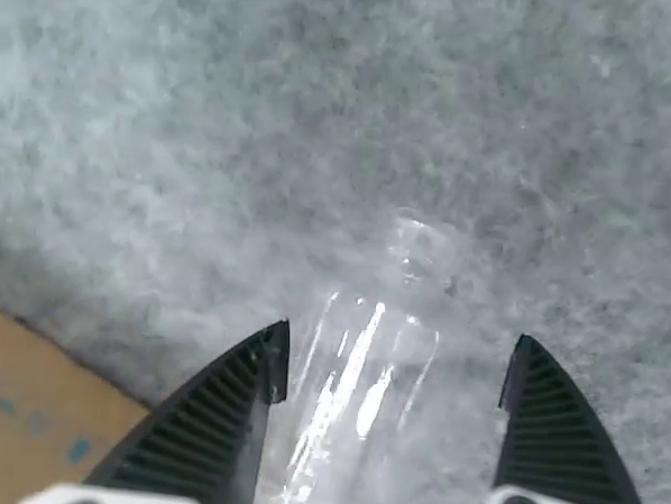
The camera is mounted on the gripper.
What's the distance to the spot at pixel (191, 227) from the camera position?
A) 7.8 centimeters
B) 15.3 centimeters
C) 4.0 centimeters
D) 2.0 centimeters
B
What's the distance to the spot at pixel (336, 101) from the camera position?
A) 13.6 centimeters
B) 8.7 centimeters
A
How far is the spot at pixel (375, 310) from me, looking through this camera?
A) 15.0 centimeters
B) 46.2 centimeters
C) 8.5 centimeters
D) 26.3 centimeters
A
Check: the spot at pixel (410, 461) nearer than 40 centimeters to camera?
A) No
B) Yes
B
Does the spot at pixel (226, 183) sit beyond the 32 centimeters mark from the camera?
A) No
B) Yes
A
